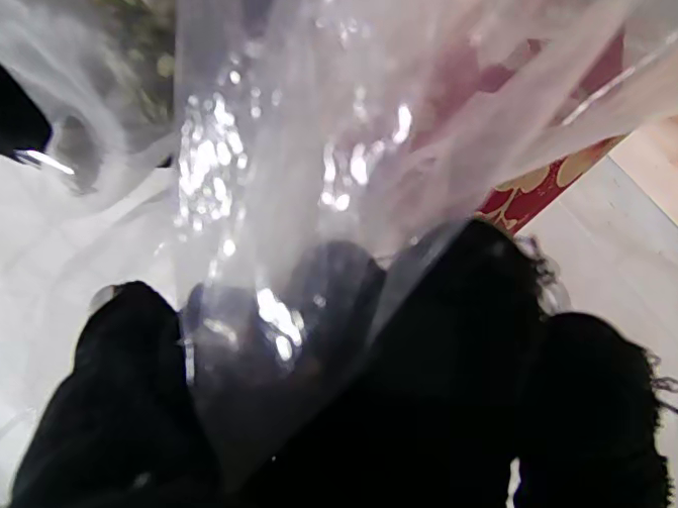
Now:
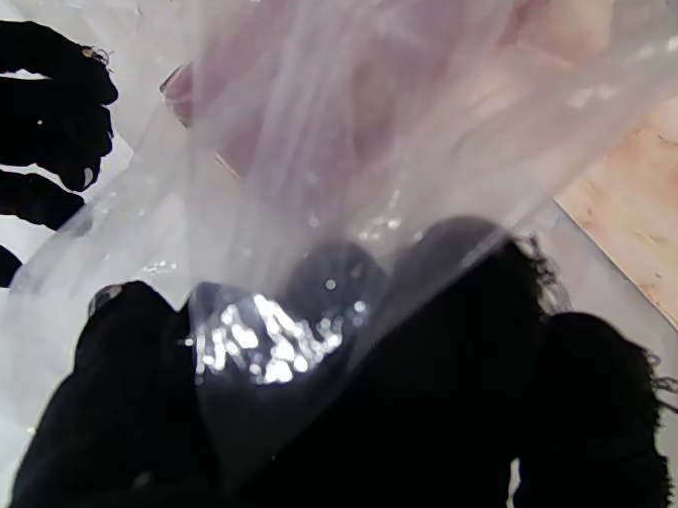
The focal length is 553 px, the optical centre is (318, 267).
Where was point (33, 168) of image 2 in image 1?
hidden
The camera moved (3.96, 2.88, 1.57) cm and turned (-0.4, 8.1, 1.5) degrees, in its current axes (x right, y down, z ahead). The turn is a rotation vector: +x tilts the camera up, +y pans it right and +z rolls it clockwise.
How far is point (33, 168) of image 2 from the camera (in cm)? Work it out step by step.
In image 1: hidden, so can't triangulate
Estimated depth ≈ 26.9 cm
